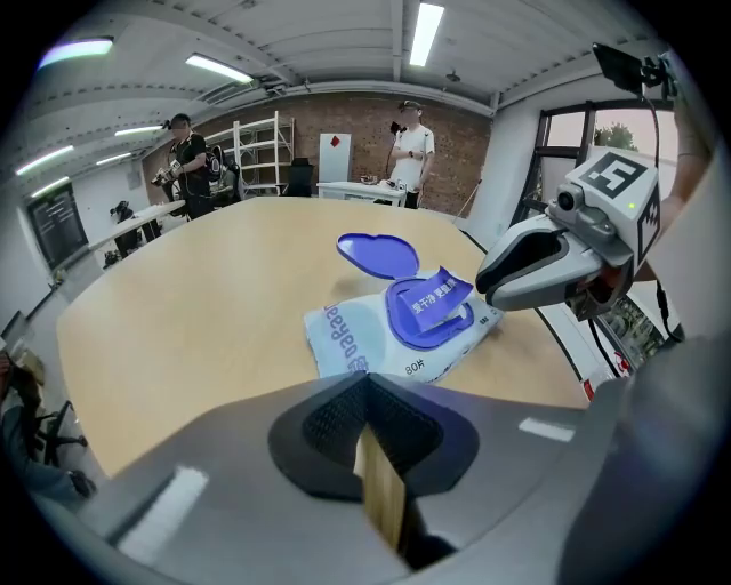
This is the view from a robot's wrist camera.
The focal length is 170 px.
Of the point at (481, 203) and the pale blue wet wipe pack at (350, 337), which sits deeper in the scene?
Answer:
The point at (481, 203).
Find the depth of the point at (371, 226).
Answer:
48.6 cm.
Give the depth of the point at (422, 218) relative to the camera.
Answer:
65.1 cm.
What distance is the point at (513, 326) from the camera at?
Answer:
20.6 cm.
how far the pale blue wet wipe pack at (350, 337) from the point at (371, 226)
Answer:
41.3 cm.
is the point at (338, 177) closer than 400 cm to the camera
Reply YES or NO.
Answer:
YES.
